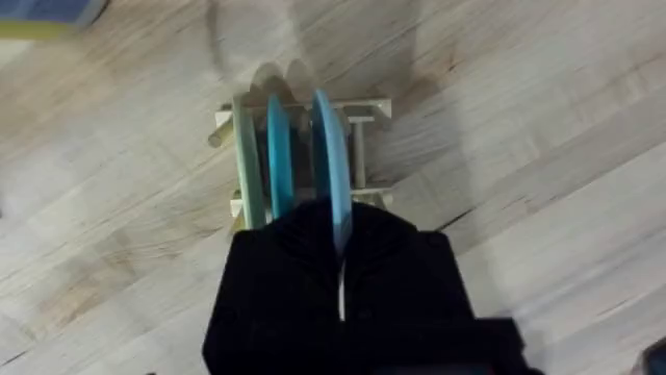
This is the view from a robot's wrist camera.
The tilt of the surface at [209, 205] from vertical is 90 degrees.
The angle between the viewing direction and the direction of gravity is 21 degrees.
